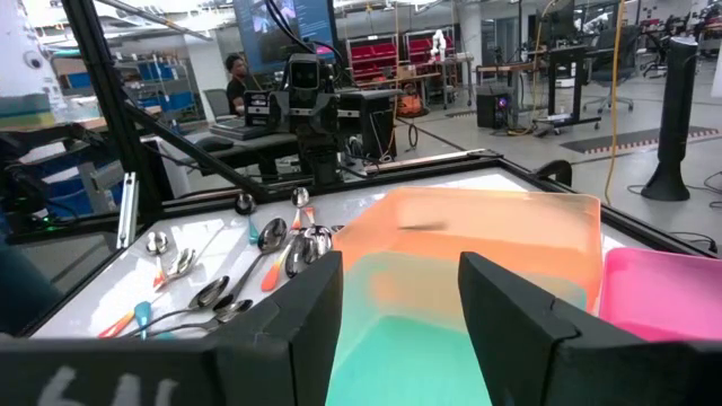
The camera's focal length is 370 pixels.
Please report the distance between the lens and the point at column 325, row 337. ~3.1in
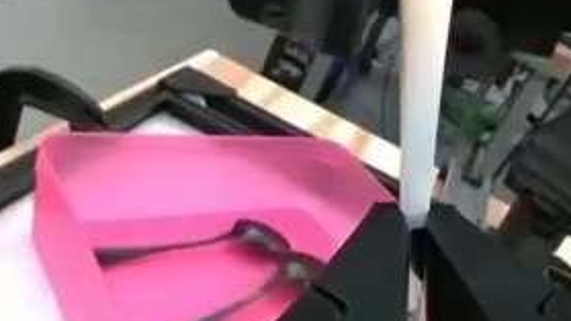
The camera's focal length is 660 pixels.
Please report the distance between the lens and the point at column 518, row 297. ~2.8in
